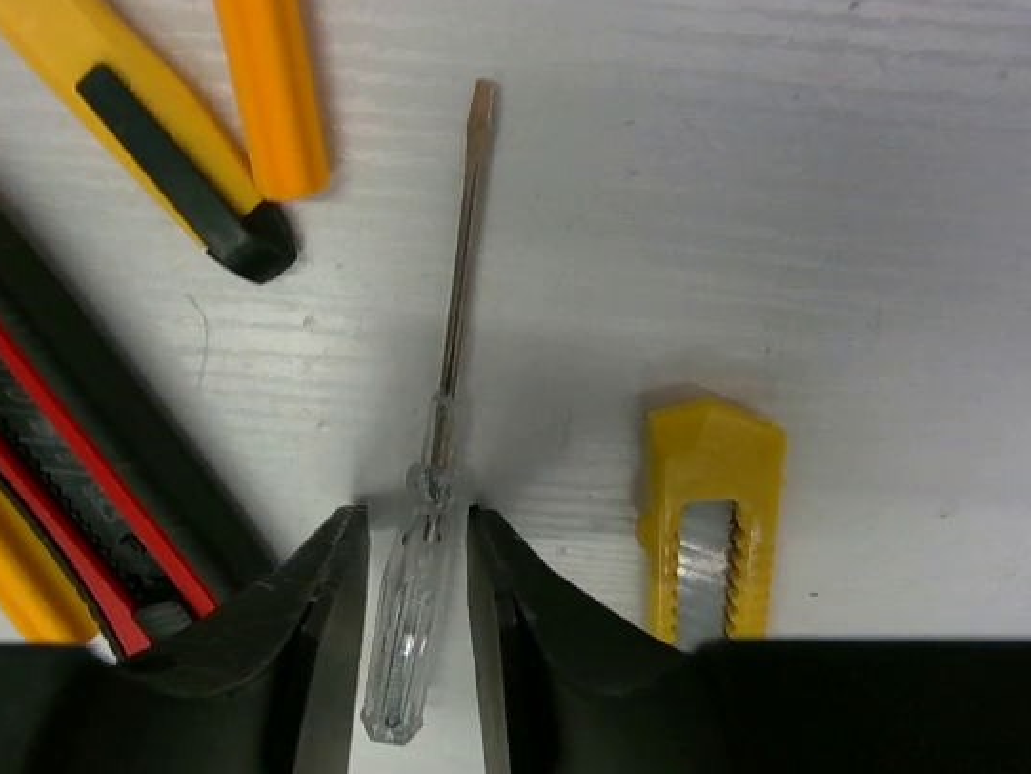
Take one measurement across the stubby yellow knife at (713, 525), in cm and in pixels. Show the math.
Real size: about 2.3 cm
Opposite edges: (642, 518), (774, 532)
Apparent size = sqrt((774 - 642)^2 + (532 - 518)^2) = 133 px
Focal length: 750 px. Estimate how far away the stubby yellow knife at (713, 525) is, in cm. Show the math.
Distance from the camera = focal length * real size / apparent size = 750 * 2.3 / 133 = 13.0 cm
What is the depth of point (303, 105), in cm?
10.6
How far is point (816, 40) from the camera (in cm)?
9.9
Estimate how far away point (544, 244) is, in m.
0.118
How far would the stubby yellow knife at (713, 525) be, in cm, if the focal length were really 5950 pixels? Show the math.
Distance from the camera = focal length * real size / apparent size = 5950 * 2.3 / 133 = 102.9 cm
